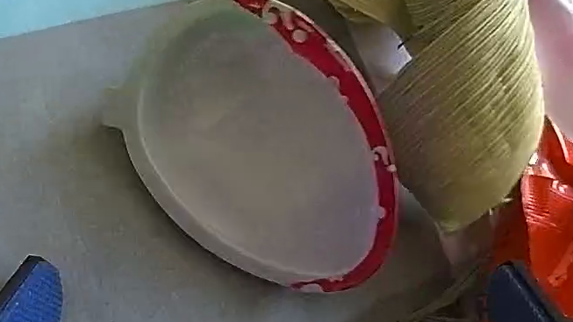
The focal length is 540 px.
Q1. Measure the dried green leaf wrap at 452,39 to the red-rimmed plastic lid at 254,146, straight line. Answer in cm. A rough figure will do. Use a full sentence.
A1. The distance of the dried green leaf wrap at 452,39 from the red-rimmed plastic lid at 254,146 is about 5 cm.

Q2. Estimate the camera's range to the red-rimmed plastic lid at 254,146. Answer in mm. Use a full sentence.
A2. From the viewpoint of this photo, the red-rimmed plastic lid at 254,146 is 121 mm away.

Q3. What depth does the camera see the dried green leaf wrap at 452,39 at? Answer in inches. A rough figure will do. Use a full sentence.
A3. The depth of the dried green leaf wrap at 452,39 is 5 in.

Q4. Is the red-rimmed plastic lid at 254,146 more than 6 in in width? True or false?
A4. false

